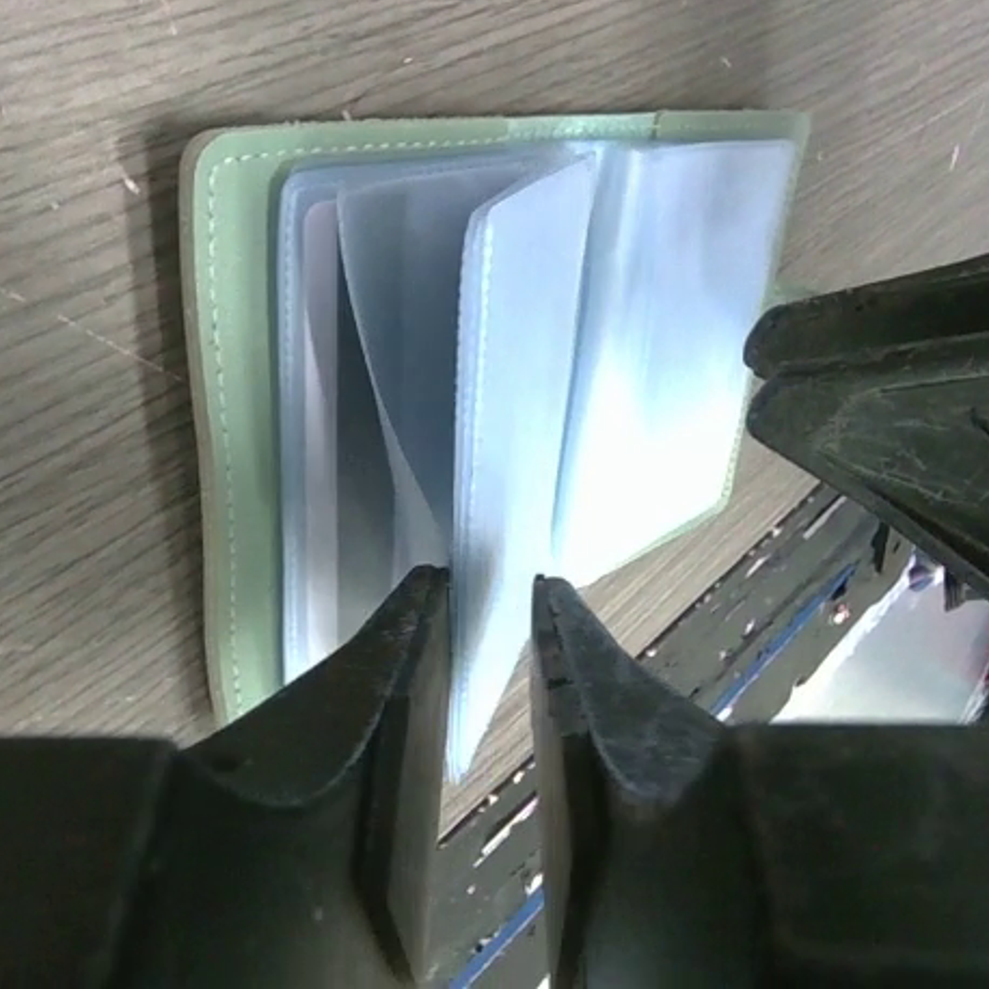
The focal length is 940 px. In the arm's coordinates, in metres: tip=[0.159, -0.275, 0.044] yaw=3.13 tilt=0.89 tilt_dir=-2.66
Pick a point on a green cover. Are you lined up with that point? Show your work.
Green cover: at (236, 158)
Going straight down, the gripper lands at: (472, 581)
Gap right in the picture ~ -0.019 m
Gap up in the picture ~ 0.066 m
Picture right, in the arm's axes = (cos(yaw), sin(yaw)) = (cos(3.13), sin(3.13)) = (-1.000, 0.012)
Picture up, in the arm's axes = (-sin(yaw), cos(yaw)) = (-0.012, -1.000)
Move = gap right * picture right + gap up * picture up = -0.019 * (-1.000, 0.012) + 0.066 * (-0.012, -1.000) = (0.018, -0.066) m
New position = tip + move = (0.159, -0.275) + (0.018, -0.066) = (0.177, -0.341) m
Distance to move = sqrt(0.018**2 + (-0.066)**2) = 0.068 m
Lined up (within 0.02 m)? 0.068 >= 0.02, so no
